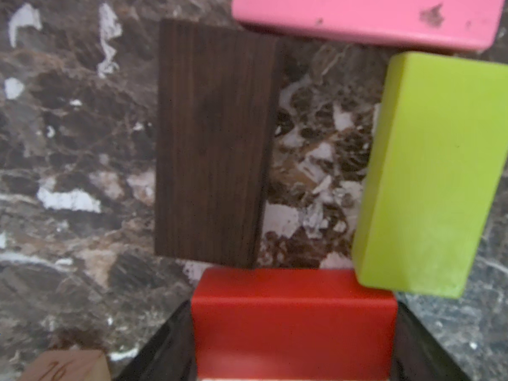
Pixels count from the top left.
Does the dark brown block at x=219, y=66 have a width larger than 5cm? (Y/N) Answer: N
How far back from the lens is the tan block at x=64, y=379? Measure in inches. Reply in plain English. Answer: The distance between the lens and the tan block at x=64, y=379 is 3.9in.
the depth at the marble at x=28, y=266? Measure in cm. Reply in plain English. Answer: The marble at x=28, y=266 lies at roughly 10.1cm from the camera.
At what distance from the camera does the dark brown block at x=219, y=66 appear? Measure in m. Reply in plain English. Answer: Measured from the camera, the dark brown block at x=219, y=66 is 0.067m away.
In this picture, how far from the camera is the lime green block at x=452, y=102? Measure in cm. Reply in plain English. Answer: The estimated depth of the lime green block at x=452, y=102 from the camera is 6.8cm.
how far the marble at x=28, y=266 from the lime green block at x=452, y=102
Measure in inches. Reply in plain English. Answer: The distance of the marble at x=28, y=266 from the lime green block at x=452, y=102 is about 5.7in.
